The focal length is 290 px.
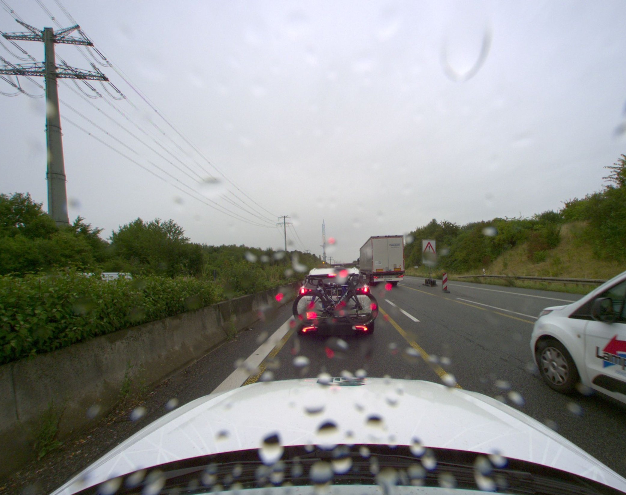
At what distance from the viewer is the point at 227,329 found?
655cm

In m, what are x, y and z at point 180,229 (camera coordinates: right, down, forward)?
(-19.13, -2.46, 44.62)

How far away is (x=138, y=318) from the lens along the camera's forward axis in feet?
13.2

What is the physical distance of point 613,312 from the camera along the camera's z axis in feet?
8.06

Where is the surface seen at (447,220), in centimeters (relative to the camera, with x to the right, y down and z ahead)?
(2664, -511, 5552)

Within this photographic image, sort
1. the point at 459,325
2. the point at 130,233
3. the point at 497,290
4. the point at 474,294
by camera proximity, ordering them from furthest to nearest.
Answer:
1. the point at 130,233
2. the point at 497,290
3. the point at 474,294
4. the point at 459,325

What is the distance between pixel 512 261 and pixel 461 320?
28.5m

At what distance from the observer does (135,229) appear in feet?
151

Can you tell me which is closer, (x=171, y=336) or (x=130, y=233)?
(x=171, y=336)

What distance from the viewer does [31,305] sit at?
2.92 metres

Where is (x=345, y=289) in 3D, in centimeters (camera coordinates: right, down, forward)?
(70, 86, 586)

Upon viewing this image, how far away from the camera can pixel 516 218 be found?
36759mm

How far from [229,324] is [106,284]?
3199mm

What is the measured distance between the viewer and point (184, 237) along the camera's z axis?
4553cm

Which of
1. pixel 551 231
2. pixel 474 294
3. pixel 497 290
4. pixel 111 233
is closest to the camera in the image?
pixel 474 294

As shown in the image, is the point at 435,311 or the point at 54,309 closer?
the point at 54,309

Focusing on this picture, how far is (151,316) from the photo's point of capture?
4.32m

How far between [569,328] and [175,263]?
4740cm

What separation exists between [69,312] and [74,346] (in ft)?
1.15

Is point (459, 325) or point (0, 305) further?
point (459, 325)

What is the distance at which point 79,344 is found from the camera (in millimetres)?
3171

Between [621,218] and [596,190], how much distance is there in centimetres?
305

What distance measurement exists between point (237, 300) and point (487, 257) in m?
34.0
